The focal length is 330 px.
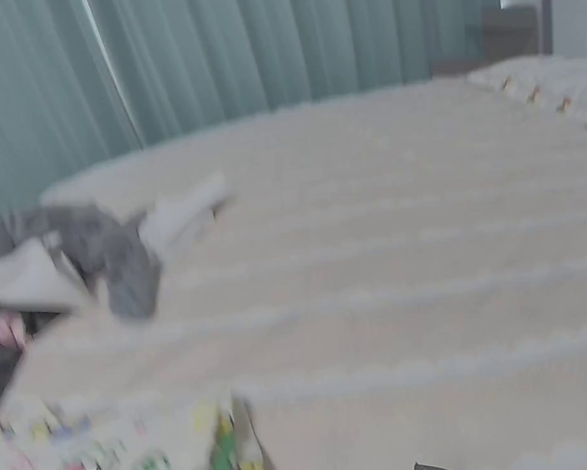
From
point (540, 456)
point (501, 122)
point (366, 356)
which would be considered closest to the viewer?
point (540, 456)

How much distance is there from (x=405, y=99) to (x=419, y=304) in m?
0.783

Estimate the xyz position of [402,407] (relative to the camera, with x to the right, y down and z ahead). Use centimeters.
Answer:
(7.1, 10.3, 18.5)

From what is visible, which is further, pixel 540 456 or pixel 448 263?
pixel 448 263

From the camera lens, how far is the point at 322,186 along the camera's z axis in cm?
48.8

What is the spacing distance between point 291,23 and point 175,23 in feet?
1.445

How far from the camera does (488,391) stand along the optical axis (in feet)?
0.593

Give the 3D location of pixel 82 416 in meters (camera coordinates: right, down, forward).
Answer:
(-0.180, 0.148, 0.217)

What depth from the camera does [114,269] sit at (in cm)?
35.1

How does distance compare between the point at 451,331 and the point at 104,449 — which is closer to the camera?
the point at 104,449

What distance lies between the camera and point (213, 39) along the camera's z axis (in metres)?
1.228

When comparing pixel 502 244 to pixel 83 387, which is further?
pixel 502 244

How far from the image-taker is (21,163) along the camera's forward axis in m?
1.329

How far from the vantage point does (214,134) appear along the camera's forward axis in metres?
1.017

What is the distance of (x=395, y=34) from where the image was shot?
1292 mm

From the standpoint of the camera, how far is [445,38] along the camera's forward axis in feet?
4.489

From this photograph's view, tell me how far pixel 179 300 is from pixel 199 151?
625 millimetres

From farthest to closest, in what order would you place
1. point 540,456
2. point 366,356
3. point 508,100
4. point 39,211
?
point 508,100 → point 39,211 → point 366,356 → point 540,456

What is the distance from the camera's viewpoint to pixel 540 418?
0.157m

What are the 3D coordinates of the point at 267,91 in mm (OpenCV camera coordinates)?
(-94, -592, 1351)

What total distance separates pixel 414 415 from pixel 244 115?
138.1cm

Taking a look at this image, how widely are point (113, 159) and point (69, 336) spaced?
1287 mm

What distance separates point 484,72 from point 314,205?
31.49 inches
